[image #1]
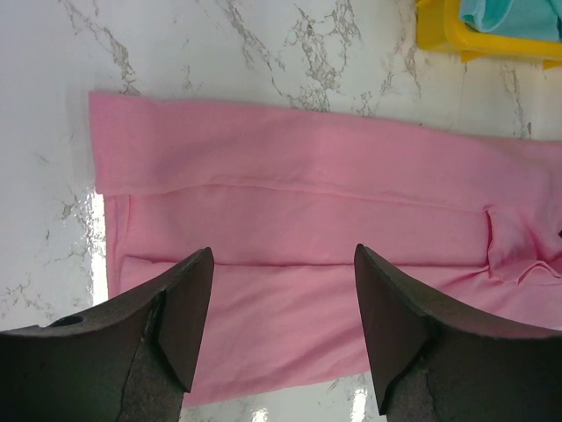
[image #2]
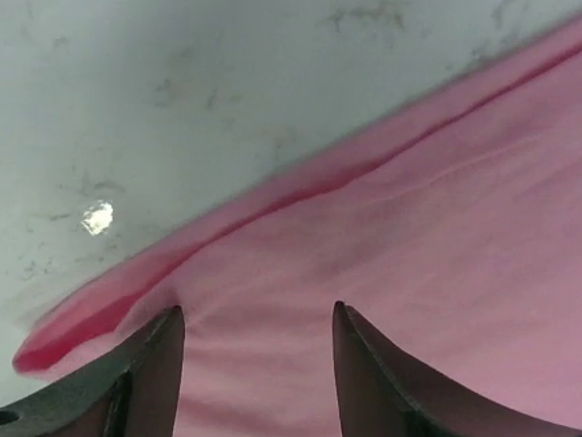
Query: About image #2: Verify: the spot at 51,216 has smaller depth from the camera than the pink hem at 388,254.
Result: Yes
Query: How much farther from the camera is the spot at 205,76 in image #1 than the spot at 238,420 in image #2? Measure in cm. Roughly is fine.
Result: 8 centimetres
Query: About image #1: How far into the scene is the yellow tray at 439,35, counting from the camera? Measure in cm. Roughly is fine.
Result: 31 centimetres
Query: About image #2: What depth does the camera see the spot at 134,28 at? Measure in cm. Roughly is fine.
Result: 11 centimetres
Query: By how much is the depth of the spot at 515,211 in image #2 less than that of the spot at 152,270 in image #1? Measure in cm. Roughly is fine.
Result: 11 centimetres
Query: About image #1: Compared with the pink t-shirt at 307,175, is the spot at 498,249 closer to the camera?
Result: No
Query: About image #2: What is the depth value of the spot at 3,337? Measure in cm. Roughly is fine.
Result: 15 centimetres
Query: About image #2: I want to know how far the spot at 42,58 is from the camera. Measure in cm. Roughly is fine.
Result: 11 centimetres
